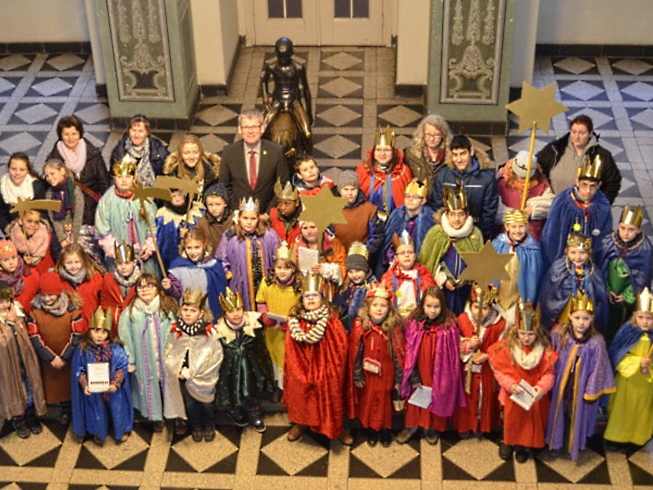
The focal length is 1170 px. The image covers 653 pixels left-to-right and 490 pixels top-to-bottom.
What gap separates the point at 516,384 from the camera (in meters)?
7.91

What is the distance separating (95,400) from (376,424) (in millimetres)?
2044

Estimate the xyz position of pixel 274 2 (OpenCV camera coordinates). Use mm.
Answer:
(-650, -3031, 14553)

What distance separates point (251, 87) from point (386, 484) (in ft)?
21.8

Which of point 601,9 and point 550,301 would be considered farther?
point 601,9

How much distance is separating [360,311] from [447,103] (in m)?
4.91

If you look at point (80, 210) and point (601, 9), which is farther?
point (601, 9)

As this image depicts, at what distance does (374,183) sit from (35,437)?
324 centimetres

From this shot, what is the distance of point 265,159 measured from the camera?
9.30 metres

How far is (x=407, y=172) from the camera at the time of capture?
29.9 feet

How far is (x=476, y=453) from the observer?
8536mm

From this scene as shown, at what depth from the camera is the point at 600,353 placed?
7.84 meters

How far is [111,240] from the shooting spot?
890 centimetres

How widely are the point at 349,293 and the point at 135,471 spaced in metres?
2.05

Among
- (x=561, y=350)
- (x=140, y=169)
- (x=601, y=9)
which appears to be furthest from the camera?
(x=601, y=9)

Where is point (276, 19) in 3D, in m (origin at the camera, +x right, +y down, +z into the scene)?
(-0.63, -2.84, 14.67)

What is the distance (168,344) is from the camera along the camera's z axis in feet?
26.9

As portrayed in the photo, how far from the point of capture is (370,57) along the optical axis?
14559 millimetres

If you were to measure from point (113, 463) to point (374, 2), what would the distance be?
7.79 m

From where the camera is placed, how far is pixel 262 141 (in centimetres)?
932

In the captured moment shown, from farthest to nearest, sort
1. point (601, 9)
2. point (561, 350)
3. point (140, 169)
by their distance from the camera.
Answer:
point (601, 9) → point (140, 169) → point (561, 350)

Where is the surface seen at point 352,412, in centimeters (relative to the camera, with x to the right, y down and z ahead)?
(19, 121, 841)

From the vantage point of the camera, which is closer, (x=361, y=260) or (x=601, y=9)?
(x=361, y=260)
